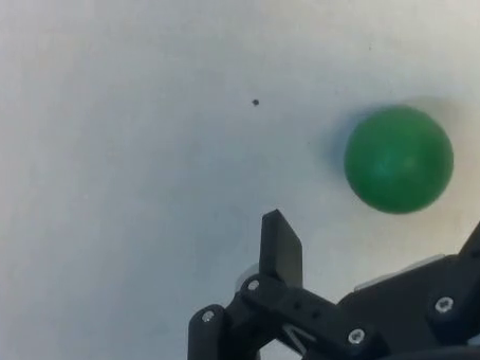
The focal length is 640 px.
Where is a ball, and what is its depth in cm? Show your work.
Location: (400, 158)
Endpoints: (344, 159), (453, 159)
Size in pixels = 453 − 344 = 109 px
Real size ≈ 4.3 cm
Depth = focal length × real size ÷ size in pixels = 640 × 4.3 ÷ 109 = 25.2 cm
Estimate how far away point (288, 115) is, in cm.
27.8
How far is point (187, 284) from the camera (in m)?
0.345
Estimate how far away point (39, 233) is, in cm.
32.9
